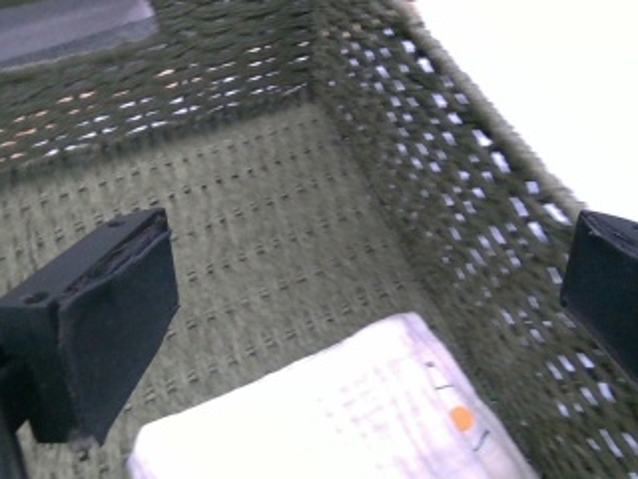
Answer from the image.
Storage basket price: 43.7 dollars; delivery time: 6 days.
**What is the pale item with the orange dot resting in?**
It is resting in the woven basket.

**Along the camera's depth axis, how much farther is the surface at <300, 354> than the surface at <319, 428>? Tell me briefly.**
Roughly 1.4 inches.

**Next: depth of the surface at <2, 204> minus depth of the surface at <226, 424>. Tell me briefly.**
By about 3.2 inches.

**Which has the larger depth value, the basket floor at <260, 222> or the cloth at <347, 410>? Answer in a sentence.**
My answer is the basket floor.

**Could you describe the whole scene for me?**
The view looks down into a dark green-grey woven basket with small gaps in its sides. A pale, cloth-like item with a small orange dot and some dark marks lies at the bottom. Two dark gripper fingers reach in from the left and right edges, and the area beyond the basket at the upper right is bright white.

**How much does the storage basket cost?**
The storage basket costs 43.7 dollars.

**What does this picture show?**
It shows a close view into a dark woven basket holding a whitish, cloth-like item, with dark gripper fingers at the sides.

